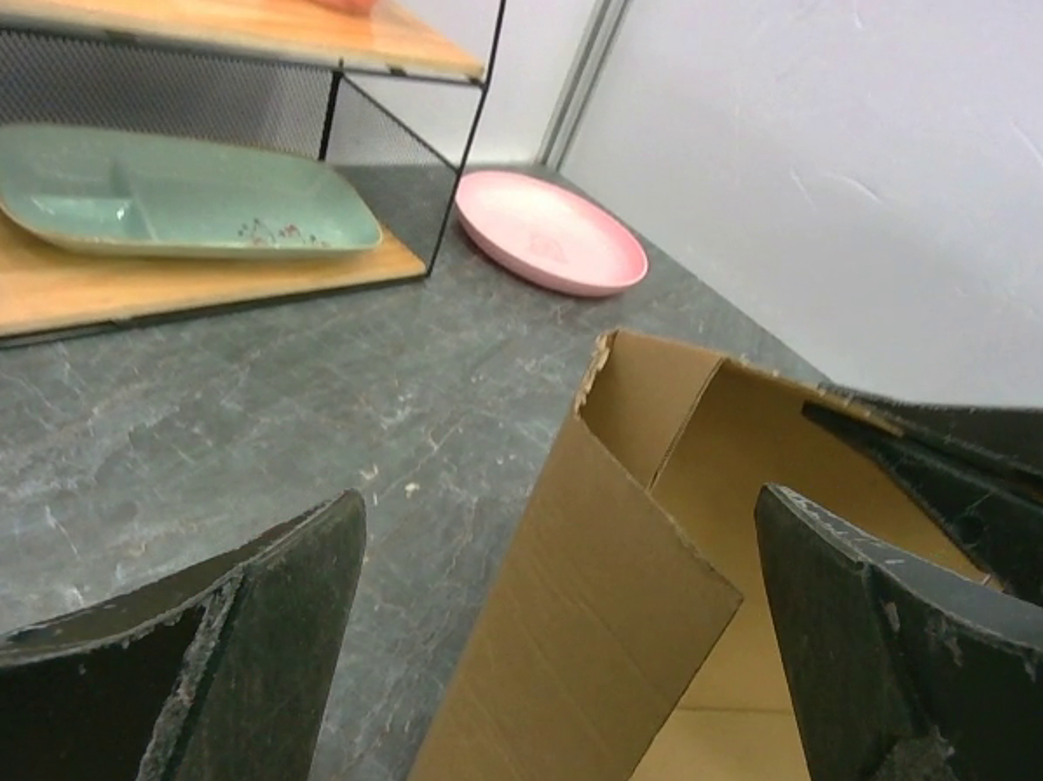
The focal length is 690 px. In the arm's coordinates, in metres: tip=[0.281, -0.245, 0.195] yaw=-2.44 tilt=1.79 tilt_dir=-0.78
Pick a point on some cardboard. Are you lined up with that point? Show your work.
Cardboard: pixel (618, 705)
Going straight down, the gripper lands at: (441, 734)
Error right in the picture ≈ 0.027 m
Error up in the picture ≈ -0.022 m (measured in the arm's xy plane; from this camera angle, the point appears above the landing spot)
Picture right, in the arm's axes = (cos(yaw), sin(yaw)) = (cos(-2.44), sin(-2.44)) = (-0.764, -0.645)
Picture up, in the arm's axes = (-sin(yaw), cos(yaw)) = (0.645, -0.764)
Move = error right * picture right + error up * picture up = 0.027 * (-0.764, -0.645) + (-0.022) * (0.645, -0.764) = (-0.035, -0.001) m
Goal = tip + move = (0.281, -0.245) + (-0.035, -0.001) = (0.246, -0.246) m
Length of the move = sqrt((-0.035)^2 + (-0.001)^2) = 0.035 m
Lined up (within 0.02 m)? 0.035 >= 0.02, so no
